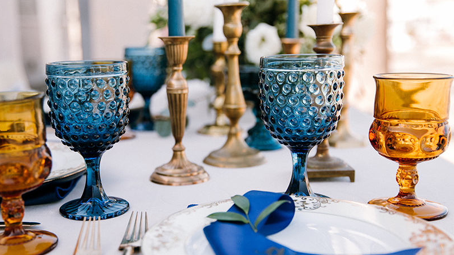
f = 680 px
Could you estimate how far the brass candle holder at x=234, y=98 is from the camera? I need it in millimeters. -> 927 mm.
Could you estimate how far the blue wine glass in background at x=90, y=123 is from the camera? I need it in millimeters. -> 717 mm.
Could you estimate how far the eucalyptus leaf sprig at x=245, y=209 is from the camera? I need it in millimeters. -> 634 mm.
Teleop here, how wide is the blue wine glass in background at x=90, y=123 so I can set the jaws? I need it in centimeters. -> 7.9 cm.
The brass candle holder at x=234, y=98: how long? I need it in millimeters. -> 224 mm.
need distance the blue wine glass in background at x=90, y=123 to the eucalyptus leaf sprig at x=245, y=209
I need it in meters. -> 0.194 m.
